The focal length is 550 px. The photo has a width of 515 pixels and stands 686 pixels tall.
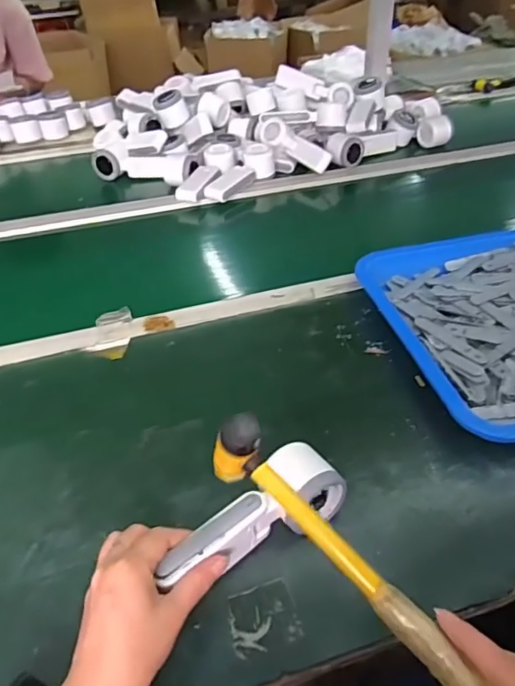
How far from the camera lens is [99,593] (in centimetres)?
36.0

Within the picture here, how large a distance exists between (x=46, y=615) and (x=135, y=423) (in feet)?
0.641

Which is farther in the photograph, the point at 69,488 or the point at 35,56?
the point at 35,56

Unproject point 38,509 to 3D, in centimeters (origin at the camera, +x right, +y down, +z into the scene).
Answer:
(-19.4, 14.8, 48.5)

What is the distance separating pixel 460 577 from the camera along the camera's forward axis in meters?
0.429

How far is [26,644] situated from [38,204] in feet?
3.645

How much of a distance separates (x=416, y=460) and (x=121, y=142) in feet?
2.791

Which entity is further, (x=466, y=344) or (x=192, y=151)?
(x=192, y=151)

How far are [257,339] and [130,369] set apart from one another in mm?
151

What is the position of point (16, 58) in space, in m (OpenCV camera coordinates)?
(-0.691, -0.816, 1.576)

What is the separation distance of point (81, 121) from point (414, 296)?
983 mm

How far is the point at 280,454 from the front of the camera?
0.466 meters

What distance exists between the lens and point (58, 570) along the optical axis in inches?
17.50

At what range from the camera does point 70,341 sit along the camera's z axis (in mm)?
662

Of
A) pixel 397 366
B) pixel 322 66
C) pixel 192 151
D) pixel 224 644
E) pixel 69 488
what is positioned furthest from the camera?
pixel 322 66

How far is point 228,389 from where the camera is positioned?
0.588 meters

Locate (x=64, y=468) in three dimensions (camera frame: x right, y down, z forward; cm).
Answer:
(-18.2, 11.9, 52.0)

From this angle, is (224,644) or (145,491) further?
(145,491)

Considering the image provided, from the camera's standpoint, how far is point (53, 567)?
1.466 feet

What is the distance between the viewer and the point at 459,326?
0.614 metres

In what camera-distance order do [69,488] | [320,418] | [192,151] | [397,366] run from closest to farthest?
[69,488], [320,418], [397,366], [192,151]

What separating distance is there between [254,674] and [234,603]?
52mm

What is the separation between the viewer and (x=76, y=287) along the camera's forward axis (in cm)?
167.0
